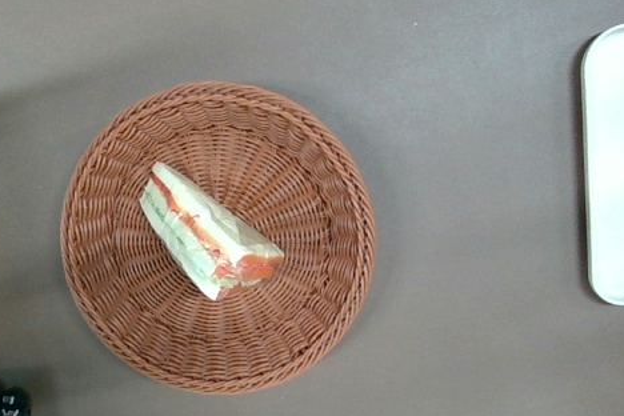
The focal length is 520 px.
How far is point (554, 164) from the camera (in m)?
0.497
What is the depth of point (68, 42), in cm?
49.8
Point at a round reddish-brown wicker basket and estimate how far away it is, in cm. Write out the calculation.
Position in the image: (335, 296)
Edges: (60, 238), (375, 238)
Apparent span = 375 - 60 = 315 px
Real span ≈ 29.0 cm
Depth = focal length · real span / apparent span = 520 · 29.0 / 315 = 47.9 cm
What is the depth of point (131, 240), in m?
0.523
